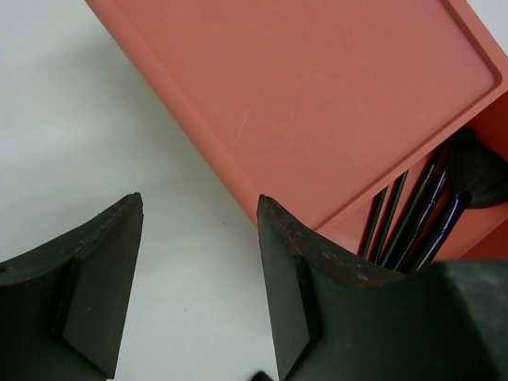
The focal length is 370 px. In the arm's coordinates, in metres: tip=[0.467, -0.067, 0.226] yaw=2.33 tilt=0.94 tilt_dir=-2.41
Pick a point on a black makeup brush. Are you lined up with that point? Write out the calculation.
Black makeup brush: pixel (479, 172)
Going straight down, the gripper lands at: (201, 191)
Offset right in the image: about 0.218 m
Offset up in the image: about 0.013 m
Image right, in the arm's axes = (cos(yaw), sin(yaw)) = (cos(2.33), sin(2.33)) = (-0.688, 0.725)
Image up, in the arm's axes = (-sin(yaw), cos(yaw)) = (-0.725, -0.688)
Move = offset right * image right + offset up * image up = 0.218 * (-0.688, 0.725) + 0.013 * (-0.725, -0.688) = (-0.159, 0.149) m
Goal = tip + move = (0.467, -0.067) + (-0.159, 0.149) = (0.308, 0.082) m
Length of the move = sqrt((-0.159)^2 + 0.149^2) = 0.218 m
Lined up (within 0.02 m)? 0.218 >= 0.02, so no
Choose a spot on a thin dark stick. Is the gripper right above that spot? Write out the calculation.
Thin dark stick: pixel (373, 214)
Going straight down, the gripper lands at: (201, 191)
Offset right in the image: about 0.136 m
Offset up in the image: about -0.019 m
Image right, in the arm's axes = (cos(yaw), sin(yaw)) = (cos(2.33), sin(2.33)) = (-0.688, 0.725)
Image up, in the arm's axes = (-sin(yaw), cos(yaw)) = (-0.725, -0.688)
Move = offset right * image right + offset up * image up = 0.136 * (-0.688, 0.725) + (-0.019) * (-0.725, -0.688) = (-0.080, 0.112) m
Goal = tip + move = (0.467, -0.067) + (-0.080, 0.112) = (0.387, 0.045) m
Length of the move = sqrt((-0.080)^2 + 0.112^2) = 0.138 m
Lined up (within 0.02 m)? 0.138 >= 0.02, so no
